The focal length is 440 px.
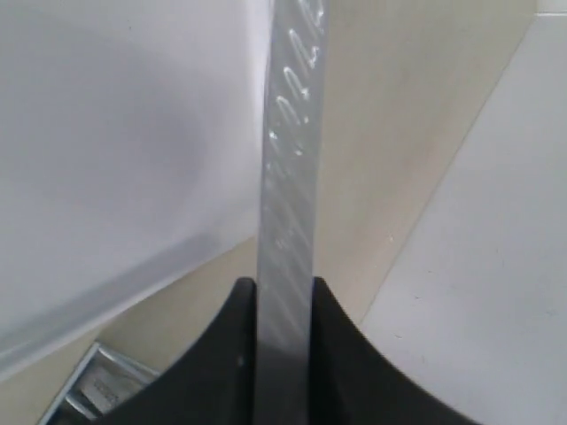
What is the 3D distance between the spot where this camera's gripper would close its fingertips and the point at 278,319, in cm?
3.0

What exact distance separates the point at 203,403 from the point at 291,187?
4.4 cm

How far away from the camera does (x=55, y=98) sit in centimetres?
22.3

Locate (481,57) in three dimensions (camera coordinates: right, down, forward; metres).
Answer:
(0.287, -0.198, 0.634)

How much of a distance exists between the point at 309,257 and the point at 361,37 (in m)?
0.359

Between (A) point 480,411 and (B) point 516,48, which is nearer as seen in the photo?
(A) point 480,411

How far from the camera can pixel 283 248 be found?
91mm

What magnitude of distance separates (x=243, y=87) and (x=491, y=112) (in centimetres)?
50.2

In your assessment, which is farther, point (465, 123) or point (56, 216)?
point (465, 123)

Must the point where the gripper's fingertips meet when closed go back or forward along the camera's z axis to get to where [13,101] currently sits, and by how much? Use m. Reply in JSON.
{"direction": "forward", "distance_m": 0.090}

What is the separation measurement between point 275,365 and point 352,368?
20 mm

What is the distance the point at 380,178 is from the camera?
502 mm

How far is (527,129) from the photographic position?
62.5 centimetres

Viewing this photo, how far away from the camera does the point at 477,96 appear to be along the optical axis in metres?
0.659

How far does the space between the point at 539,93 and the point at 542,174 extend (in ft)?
0.521

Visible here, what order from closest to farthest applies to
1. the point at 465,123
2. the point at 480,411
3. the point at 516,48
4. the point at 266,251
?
the point at 266,251 → the point at 480,411 → the point at 465,123 → the point at 516,48

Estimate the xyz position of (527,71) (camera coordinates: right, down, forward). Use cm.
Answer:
(38.7, -19.4, 69.5)

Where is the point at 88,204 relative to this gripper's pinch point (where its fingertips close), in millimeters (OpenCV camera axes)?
(-112, -26, 134)

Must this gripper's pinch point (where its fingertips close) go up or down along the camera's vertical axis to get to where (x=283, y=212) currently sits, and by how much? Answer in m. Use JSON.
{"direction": "up", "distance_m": 0.028}

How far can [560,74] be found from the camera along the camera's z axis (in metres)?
0.661

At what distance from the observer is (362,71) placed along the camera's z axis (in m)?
0.421

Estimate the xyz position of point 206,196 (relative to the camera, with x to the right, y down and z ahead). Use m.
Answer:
(-0.055, 0.001, 0.318)

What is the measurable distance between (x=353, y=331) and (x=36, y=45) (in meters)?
0.205

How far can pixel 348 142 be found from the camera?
436 millimetres

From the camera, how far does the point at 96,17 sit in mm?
227

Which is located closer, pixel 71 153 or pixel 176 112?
pixel 71 153

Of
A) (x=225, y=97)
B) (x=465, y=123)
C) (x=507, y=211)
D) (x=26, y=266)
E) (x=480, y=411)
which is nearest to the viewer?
(x=26, y=266)
